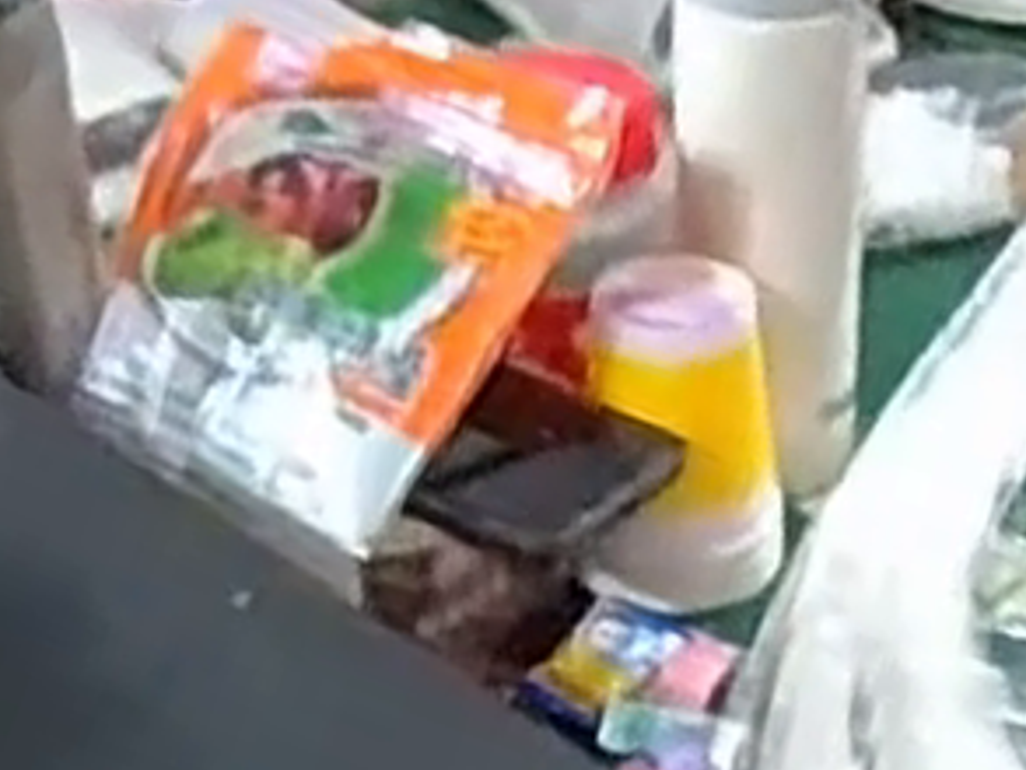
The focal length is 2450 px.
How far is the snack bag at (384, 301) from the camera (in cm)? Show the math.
Edges: (544, 52), (259, 528)
Real size ≈ 17.9 cm
Size in pixels = √((544 - 259)² + (528 - 52)²) = 555 px
Distance = focal length · real size / size in pixels = 2450 · 17.9 / 555 = 79.0 cm
